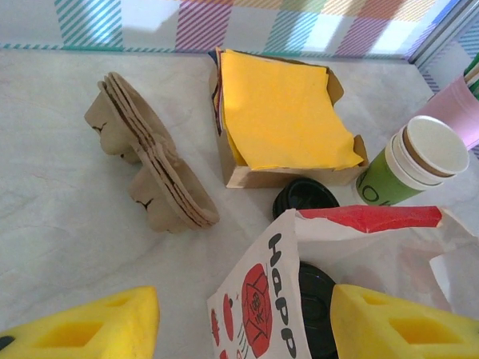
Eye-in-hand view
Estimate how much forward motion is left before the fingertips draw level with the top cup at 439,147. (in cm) 29.7 centimeters
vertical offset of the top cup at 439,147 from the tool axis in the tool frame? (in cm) down by 5.6 centimeters
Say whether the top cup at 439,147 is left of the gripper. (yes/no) no
